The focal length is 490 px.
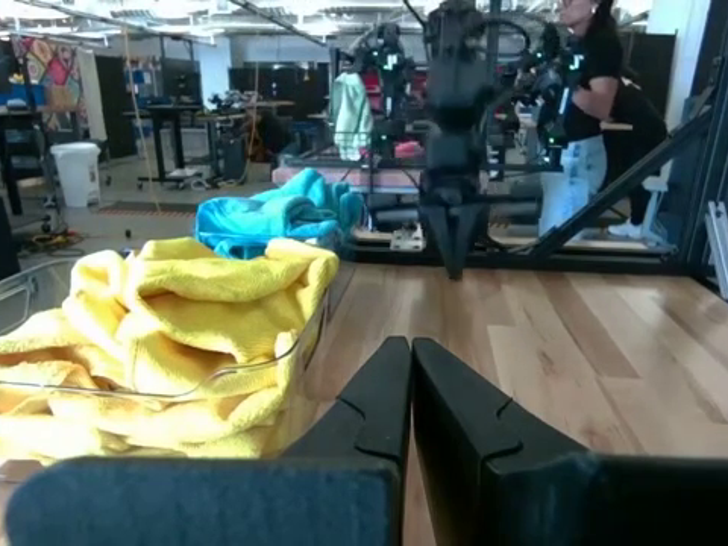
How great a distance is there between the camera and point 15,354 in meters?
0.280

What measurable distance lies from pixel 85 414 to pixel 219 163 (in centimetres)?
560.1

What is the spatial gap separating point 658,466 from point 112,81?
5811mm

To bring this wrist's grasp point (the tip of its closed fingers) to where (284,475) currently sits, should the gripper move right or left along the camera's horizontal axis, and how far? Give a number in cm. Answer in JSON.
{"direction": "left", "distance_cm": 1.7}

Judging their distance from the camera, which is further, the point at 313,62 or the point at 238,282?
the point at 313,62

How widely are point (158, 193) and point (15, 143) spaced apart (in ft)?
4.377

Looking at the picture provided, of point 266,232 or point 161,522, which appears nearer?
point 161,522

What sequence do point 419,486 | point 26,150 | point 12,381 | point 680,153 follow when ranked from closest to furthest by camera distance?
point 12,381, point 419,486, point 680,153, point 26,150

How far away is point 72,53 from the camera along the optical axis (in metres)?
4.647

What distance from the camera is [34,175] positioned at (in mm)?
4781

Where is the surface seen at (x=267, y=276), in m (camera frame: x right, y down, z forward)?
(-0.067, 0.003, 0.344)

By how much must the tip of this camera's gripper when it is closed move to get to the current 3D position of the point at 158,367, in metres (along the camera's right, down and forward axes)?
(-0.125, 0.032, 0.163)

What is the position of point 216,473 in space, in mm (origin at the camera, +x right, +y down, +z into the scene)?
(-10, 14, 35)

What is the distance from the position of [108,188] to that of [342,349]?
5.769m

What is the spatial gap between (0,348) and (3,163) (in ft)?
16.252

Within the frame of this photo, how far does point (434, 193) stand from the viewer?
512 millimetres

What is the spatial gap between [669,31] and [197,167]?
15.079 ft

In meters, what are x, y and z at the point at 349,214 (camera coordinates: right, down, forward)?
(-0.020, -0.081, 0.684)

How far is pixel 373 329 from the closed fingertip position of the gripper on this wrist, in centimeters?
44.2

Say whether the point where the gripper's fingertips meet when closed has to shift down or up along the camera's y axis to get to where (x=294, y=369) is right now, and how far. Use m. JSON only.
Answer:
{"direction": "down", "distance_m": 0.039}

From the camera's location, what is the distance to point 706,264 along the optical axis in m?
0.692

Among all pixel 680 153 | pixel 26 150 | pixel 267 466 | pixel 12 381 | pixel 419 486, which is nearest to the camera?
pixel 267 466

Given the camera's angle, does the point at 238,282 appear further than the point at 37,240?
No

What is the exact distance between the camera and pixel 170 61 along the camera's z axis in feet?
16.038

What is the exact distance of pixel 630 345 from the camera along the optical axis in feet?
1.678

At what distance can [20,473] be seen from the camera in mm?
335

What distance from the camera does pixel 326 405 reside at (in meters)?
0.413
